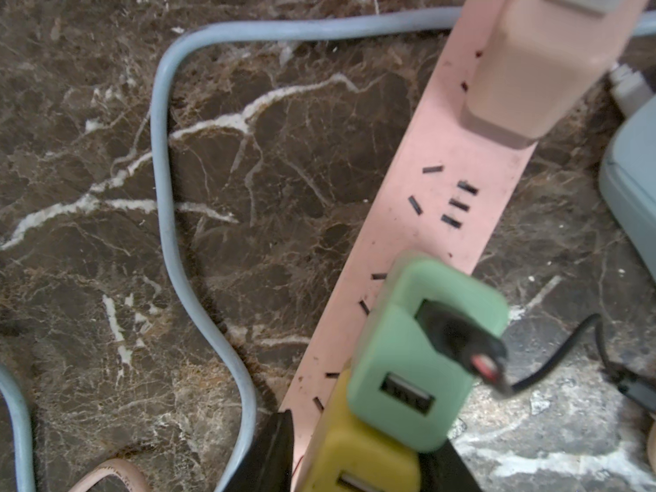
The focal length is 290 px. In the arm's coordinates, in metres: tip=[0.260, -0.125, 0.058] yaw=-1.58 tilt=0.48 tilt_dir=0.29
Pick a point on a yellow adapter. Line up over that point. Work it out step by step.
Yellow adapter: at (355, 482)
Going straight down, the gripper lands at: (349, 428)
Error right in the image ≈ 0.005 m
Error up in the image ≈ 0.002 m
Image right, in the arm's axes = (cos(yaw), sin(yaw)) = (cos(-1.58), sin(-1.58)) = (-0.009, -1.000)
Image up, in the arm's axes = (-sin(yaw), cos(yaw)) = (1.000, -0.009)
Move = error right × image right + error up × image up = 0.005 × (-0.009, -1.000) + 0.002 × (1.000, -0.009) = (0.002, -0.005) m
New position = tip + move = (0.260, -0.125) + (0.002, -0.005) = (0.262, -0.130) m
Distance to move = √(0.002² + (-0.005)²) = 0.005 m
Already lined up (within 0.02 m)? 0.005 < 0.02, so yes
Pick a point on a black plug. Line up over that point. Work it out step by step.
Black plug: at (455, 336)
Going straight down, the gripper lands at: (349, 428)
Error right in the image ≈ 0.026 m
Error up in the image ≈ 0.037 m
Image right, in the arm's axes = (cos(yaw), sin(yaw)) = (cos(-1.58), sin(-1.58)) = (-0.009, -1.000)
Image up, in the arm's axes = (-sin(yaw), cos(yaw)) = (1.000, -0.009)
Move = error right × image right + error up × image up = 0.026 × (-0.009, -1.000) + 0.037 × (1.000, -0.009) = (0.037, -0.026) m
New position = tip + move = (0.260, -0.125) + (0.037, -0.026) = (0.297, -0.151) m
Distance to move = √(0.037² + (-0.026)²) = 0.045 m
Already lined up (within 0.02 m)? 0.045 ≥ 0.02, so no
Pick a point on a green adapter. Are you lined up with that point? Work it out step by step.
Green adapter: at (415, 345)
Going straight down, the gripper lands at: (349, 428)
Error right in the image ≈ 0.019 m
Error up in the image ≈ 0.033 m
Image right, in the arm's axes = (cos(yaw), sin(yaw)) = (cos(-1.58), sin(-1.58)) = (-0.009, -1.000)
Image up, in the arm's axes = (-sin(yaw), cos(yaw)) = (1.000, -0.009)
Move = error right × image right + error up × image up = 0.019 × (-0.009, -1.000) + 0.033 × (1.000, -0.009) = (0.033, -0.019) m
New position = tip + move = (0.260, -0.125) + (0.033, -0.019) = (0.293, -0.144) m
Distance to move = √(0.033² + (-0.019)²) = 0.038 m
Lined up (within 0.02 m)? 0.038 ≥ 0.02, so no
